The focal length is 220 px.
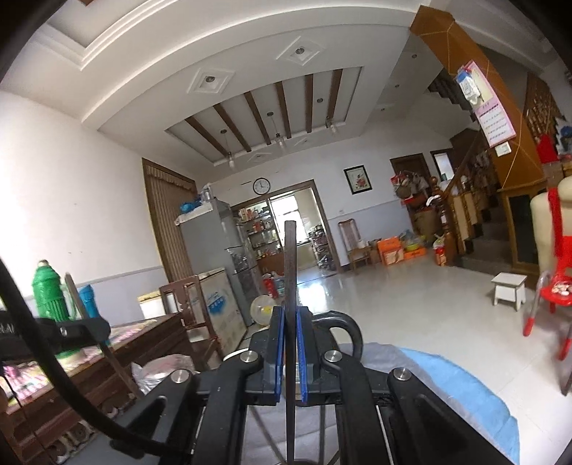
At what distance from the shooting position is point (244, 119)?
293.8 centimetres

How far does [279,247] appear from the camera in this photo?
4.681 meters

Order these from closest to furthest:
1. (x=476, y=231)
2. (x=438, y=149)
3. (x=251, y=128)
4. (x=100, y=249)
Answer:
(x=100, y=249), (x=476, y=231), (x=251, y=128), (x=438, y=149)

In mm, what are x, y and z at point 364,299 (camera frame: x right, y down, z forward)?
(938, 786, 2483)

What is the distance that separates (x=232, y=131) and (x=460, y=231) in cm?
342.5

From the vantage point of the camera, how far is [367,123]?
4.310 metres

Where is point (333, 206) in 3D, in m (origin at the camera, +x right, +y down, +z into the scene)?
(0.963, -0.538, 4.484)

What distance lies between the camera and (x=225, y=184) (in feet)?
15.484

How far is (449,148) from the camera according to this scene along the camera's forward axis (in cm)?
408.2

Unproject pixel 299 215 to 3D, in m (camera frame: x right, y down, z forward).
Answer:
(0.290, -0.362, 4.776)

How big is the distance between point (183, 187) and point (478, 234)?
447.3 centimetres

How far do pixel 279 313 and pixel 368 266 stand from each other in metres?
4.343

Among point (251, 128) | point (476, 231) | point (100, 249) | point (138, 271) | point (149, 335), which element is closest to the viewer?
point (149, 335)

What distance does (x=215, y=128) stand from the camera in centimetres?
288.8

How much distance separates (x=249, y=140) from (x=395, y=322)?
3446 mm

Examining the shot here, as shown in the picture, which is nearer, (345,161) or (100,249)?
(100,249)

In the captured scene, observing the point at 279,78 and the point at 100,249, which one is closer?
the point at 100,249

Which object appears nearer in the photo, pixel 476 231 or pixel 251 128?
pixel 476 231

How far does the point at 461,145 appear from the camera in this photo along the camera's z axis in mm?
3690

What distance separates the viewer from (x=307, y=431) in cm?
28.9

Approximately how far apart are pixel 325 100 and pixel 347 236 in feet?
8.532

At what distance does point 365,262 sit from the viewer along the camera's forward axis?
4.218 metres

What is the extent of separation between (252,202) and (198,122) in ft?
7.526
